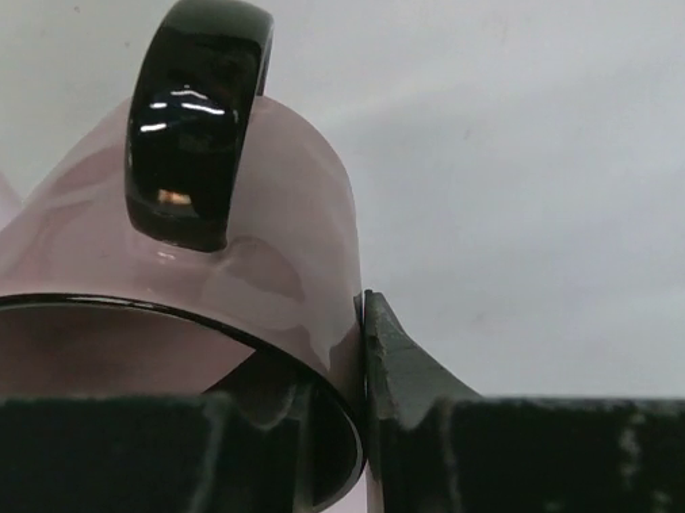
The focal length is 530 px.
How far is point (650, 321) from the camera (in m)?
0.393
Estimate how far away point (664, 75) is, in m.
0.296
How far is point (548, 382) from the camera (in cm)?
46.8
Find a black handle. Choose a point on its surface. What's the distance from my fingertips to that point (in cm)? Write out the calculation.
Where the fingertips would meet: at (342, 291), depth ≈ 14.9 cm
Black handle: at (191, 117), depth ≈ 6.8 cm
Forward = object depth - fingertip depth = 6.8 - 14.9 = -8.1 cm
Right of the fingertips ≈ -1.9 cm
Down from the fingertips ≈ -3.2 cm
Straight-line distance = √(forward² + right² + down²) = √((-8.1)² + (-1.9)² + (-3.2)²) = 8.9 cm
